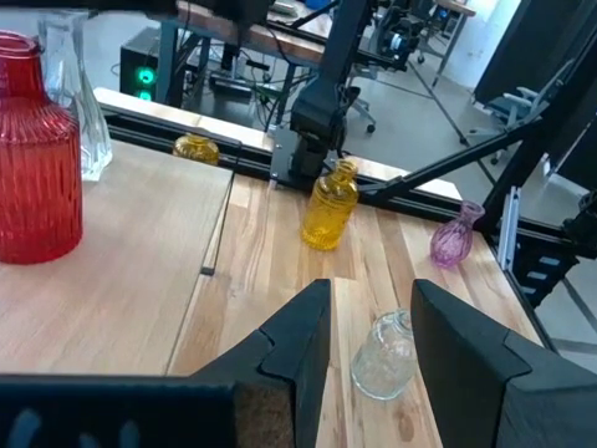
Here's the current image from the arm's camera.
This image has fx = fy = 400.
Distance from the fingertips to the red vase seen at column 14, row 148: 0.210 metres.
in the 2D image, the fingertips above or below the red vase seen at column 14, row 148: Below.
